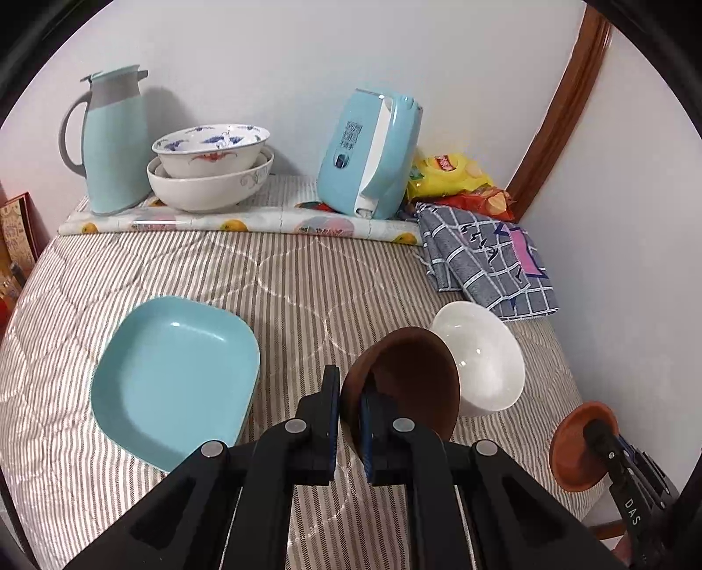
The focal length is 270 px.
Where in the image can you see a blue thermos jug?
(112, 140)

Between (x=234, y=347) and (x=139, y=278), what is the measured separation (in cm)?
17.0

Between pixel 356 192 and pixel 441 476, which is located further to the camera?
pixel 356 192

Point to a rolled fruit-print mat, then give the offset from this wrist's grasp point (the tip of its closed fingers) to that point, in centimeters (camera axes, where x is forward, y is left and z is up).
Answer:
(241, 223), offset (19.2, 13.7, 14.1)

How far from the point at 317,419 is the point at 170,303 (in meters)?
0.202

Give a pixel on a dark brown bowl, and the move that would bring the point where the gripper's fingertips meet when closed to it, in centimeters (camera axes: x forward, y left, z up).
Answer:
(408, 381), offset (0.3, -3.2, -0.5)

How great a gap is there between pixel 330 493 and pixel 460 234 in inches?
14.52

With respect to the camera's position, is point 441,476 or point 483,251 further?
point 483,251

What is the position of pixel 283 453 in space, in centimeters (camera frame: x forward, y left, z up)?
(6.4, 1.7, -4.0)

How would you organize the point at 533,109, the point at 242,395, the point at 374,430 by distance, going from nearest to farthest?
the point at 374,430 < the point at 242,395 < the point at 533,109

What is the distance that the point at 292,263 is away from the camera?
1.065 ft

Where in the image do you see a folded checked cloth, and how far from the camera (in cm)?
(487,258), 38.0 cm

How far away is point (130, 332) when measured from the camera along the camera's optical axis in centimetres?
18.8

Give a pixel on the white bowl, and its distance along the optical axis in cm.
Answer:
(483,360), 27.3 cm

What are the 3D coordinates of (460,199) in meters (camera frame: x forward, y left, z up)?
(0.443, -0.210, 0.196)

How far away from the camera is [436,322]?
0.244 meters

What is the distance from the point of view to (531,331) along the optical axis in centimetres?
37.2

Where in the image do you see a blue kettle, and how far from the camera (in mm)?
(372,153), 321 mm

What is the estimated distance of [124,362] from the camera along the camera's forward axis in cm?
17.8

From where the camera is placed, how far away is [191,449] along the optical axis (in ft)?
0.536

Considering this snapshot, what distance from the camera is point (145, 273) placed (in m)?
0.259

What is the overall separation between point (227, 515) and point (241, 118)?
51.8 centimetres

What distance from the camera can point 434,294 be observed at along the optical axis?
357mm
